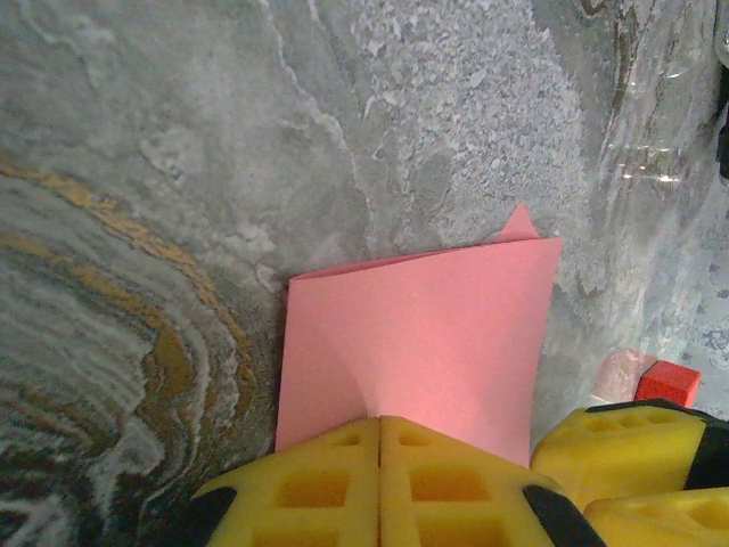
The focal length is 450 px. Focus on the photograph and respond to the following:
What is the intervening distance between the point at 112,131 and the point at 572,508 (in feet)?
0.232

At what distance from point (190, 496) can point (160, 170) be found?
0.047m

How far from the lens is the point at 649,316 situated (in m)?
0.287

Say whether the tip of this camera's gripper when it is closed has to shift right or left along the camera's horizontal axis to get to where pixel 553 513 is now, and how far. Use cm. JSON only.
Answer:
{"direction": "right", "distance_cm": 2.2}

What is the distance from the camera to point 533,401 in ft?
0.539

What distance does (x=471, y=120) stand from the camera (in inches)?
3.60

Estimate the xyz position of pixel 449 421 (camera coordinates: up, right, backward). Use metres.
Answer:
(-0.038, 0.020, -0.115)

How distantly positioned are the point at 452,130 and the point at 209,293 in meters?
0.057

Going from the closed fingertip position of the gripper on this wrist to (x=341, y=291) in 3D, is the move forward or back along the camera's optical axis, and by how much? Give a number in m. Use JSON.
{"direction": "back", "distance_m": 0.018}

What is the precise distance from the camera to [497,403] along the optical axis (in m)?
0.135

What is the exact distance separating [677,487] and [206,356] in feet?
0.568

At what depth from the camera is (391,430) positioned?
81mm

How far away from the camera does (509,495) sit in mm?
60

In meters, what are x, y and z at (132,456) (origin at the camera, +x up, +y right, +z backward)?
(-0.024, -0.031, -0.057)

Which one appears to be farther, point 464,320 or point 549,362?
point 549,362

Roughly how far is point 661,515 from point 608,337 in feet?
0.397

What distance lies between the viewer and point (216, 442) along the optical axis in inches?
2.61

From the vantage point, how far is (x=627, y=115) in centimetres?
15.9

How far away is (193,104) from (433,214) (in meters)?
0.052

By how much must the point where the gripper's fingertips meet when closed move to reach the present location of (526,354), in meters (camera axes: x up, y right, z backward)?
(0.009, 0.049, -0.050)

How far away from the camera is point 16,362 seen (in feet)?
0.149

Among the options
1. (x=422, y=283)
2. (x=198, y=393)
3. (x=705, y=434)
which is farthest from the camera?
(x=705, y=434)

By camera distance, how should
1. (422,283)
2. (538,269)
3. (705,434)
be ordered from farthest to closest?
(705,434) → (538,269) → (422,283)

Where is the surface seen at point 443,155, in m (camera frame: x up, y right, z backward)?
(0.023, 0.015, -0.088)

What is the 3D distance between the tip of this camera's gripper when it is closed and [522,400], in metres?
0.077

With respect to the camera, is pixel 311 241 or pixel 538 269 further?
pixel 538 269

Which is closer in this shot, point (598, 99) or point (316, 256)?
point (316, 256)
